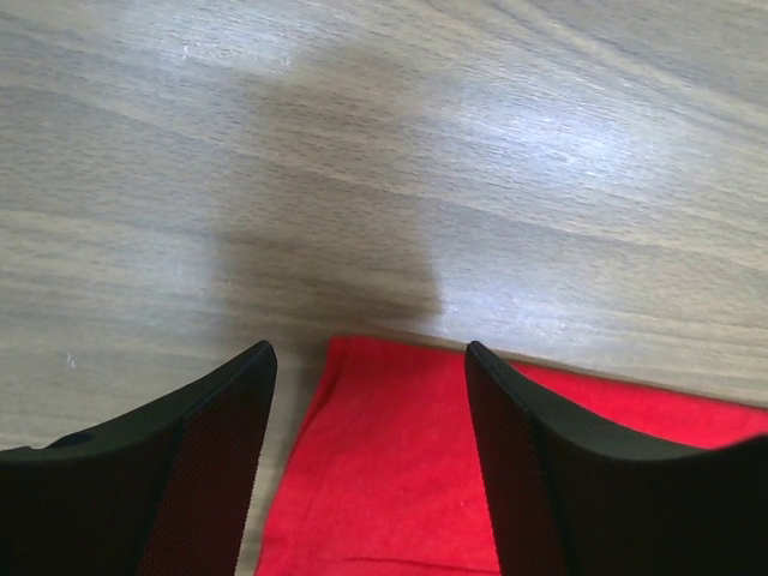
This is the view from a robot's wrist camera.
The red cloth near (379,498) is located three inches from the end effector's fingertips.
